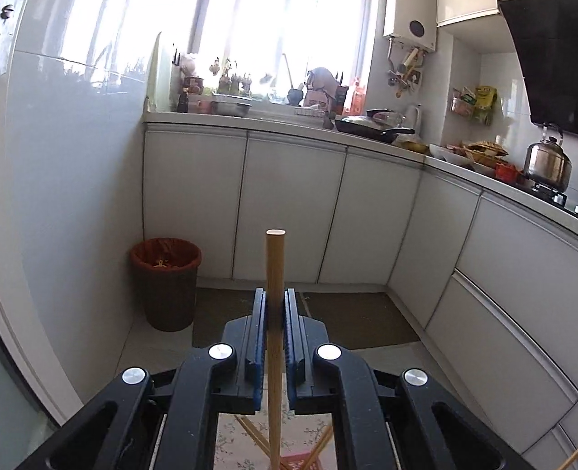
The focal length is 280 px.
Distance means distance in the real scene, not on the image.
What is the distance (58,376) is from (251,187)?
931 millimetres

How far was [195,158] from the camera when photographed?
98.9 cm

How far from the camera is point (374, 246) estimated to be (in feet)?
4.29

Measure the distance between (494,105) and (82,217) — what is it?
199.0 cm

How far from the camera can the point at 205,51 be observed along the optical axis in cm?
134.1

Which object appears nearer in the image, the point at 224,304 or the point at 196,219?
the point at 196,219

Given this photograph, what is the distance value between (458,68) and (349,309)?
153.9 centimetres

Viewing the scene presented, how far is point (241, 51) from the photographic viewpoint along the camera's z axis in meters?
1.38

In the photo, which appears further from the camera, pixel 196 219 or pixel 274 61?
pixel 274 61

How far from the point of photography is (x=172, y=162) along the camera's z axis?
3.210 feet

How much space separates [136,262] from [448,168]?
123.5 cm

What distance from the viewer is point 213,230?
1.13 meters

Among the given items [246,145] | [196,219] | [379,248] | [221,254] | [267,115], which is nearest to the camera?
[246,145]

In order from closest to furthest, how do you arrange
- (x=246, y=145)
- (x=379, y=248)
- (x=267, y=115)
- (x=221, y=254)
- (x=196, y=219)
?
(x=246, y=145), (x=196, y=219), (x=221, y=254), (x=379, y=248), (x=267, y=115)

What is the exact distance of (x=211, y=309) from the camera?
1142 mm

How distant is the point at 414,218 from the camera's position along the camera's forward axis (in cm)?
124.2

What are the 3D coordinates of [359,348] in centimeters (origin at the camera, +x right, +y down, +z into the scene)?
(29.6, 47.3, 107.6)

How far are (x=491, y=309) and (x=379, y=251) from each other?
25.88 inches

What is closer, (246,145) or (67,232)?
(67,232)

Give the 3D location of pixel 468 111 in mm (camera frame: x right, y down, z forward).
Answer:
(1037, -699, 1242)

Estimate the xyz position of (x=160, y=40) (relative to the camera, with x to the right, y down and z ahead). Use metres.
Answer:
(-0.478, -0.731, 0.779)

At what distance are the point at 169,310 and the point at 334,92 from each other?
4.371 feet

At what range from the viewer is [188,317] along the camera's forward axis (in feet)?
3.30
